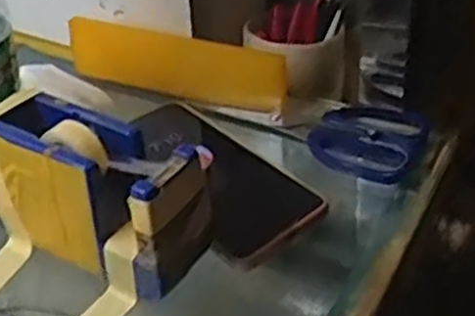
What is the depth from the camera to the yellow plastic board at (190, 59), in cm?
60.8
